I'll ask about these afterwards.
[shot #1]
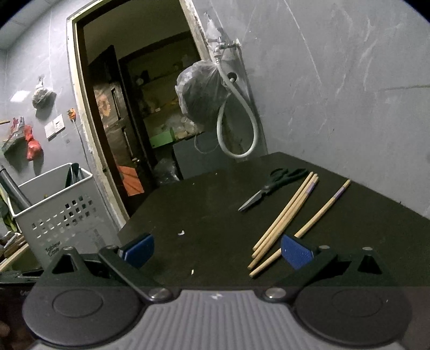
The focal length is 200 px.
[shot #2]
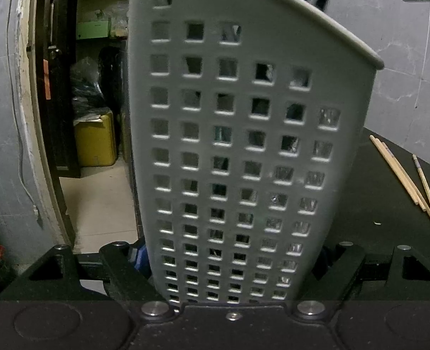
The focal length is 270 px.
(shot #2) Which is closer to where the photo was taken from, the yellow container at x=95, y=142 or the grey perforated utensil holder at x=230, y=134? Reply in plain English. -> Between the yellow container at x=95, y=142 and the grey perforated utensil holder at x=230, y=134, the one that comes first in depth is the grey perforated utensil holder.
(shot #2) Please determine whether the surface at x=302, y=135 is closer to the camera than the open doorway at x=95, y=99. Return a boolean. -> true
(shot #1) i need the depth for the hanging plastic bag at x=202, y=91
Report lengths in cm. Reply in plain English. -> Seen from the camera, the hanging plastic bag at x=202, y=91 lies at a depth of 72.2 centimeters.
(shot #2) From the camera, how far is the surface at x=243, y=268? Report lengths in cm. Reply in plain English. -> The camera sees the surface at x=243, y=268 at a depth of 10.7 centimeters.
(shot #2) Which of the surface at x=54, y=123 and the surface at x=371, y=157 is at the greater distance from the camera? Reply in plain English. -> Between the surface at x=371, y=157 and the surface at x=54, y=123, the one that lies farther from the camera is the surface at x=54, y=123.
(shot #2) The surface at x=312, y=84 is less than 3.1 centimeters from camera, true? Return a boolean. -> false
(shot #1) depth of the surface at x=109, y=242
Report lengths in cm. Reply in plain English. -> The surface at x=109, y=242 has a depth from the camera of 22.4 centimeters.
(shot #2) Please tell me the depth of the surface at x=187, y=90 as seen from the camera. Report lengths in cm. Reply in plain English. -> In camera coordinates, the surface at x=187, y=90 has a depth of 7.6 centimeters.
